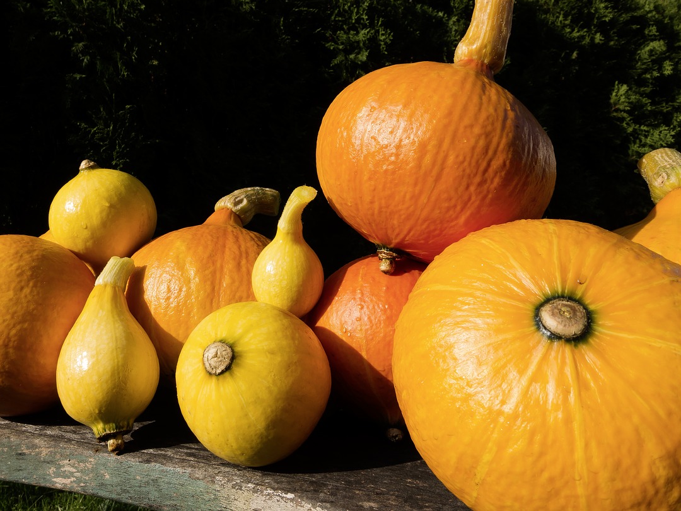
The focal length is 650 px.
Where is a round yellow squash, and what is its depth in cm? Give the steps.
Pixel: (251, 382)
Endpoints: (250, 301), (255, 465)
Apparent span = sqrt((255 - 250)**2 + (465 - 301)**2) = 164 px
True span ~ 11.7 cm
Distance = focal length * true span / apparent span = 650 * 11.7 / 164 = 46.4 cm
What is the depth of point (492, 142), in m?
0.49
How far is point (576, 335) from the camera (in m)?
0.39
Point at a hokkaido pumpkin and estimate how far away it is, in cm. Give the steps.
Pixel: (435, 146)
Endpoints: (345, 221), (505, 90)
Apparent span = sqrt((505 - 345)**2 + (221 - 90)**2) = 207 px
True span ~ 16.1 cm
Distance = focal length * true span / apparent span = 650 * 16.1 / 207 = 50.6 cm
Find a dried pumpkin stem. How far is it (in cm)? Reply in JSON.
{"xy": [488, 30], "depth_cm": 55.9}
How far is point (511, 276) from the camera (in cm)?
42.3
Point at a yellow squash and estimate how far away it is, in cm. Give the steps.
Pixel: (108, 361)
Endpoints: (108, 447), (111, 258)
Apparent span = sqrt((111 - 108)**2 + (447 - 258)**2) = 189 px
True span ~ 14.8 cm
Distance = focal length * true span / apparent span = 650 * 14.8 / 189 = 50.9 cm
